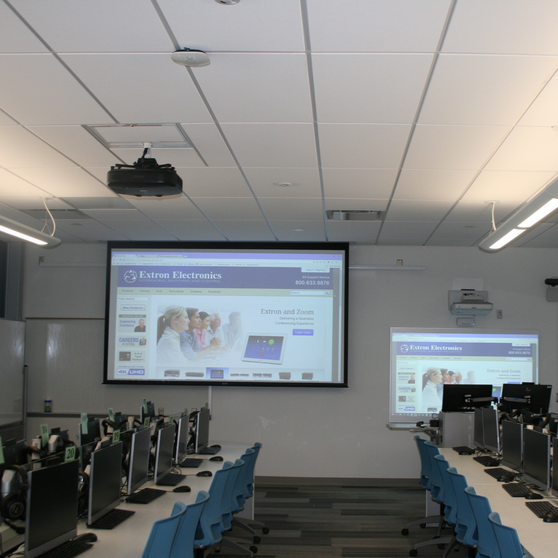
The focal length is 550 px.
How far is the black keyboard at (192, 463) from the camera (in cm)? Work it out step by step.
Edges: (178, 463), (201, 463)
True size ≈ 20.6 cm
Size in the image = 201 - 178 = 23 px
Distance = focal length * true size / size in the image = 550 * 20.6 / 23 = 492.6 cm
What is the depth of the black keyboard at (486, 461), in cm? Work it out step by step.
Edges: (473, 459), (500, 462)
True size ≈ 25.4 cm
Size in the image = sqrt((500 - 473)^2 + (462 - 459)^2) = 27 px
Distance = focal length * true size / size in the image = 550 * 25.4 / 27 = 517.4 cm
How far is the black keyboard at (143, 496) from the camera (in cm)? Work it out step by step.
Edges: (125, 500), (165, 491)
True size ≈ 28.5 cm
Size in the image = sqrt((165 - 125)^2 + (500 - 491)^2) = 41 px
Distance = focal length * true size / size in the image = 550 * 28.5 / 41 = 382.3 cm
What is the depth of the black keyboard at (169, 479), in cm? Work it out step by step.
Edges: (156, 484), (185, 475)
True size ≈ 23.9 cm
Size in the image = sqrt((185 - 156)^2 + (484 - 475)^2) = 30 px
Distance = focal length * true size / size in the image = 550 * 23.9 / 30 = 438.2 cm
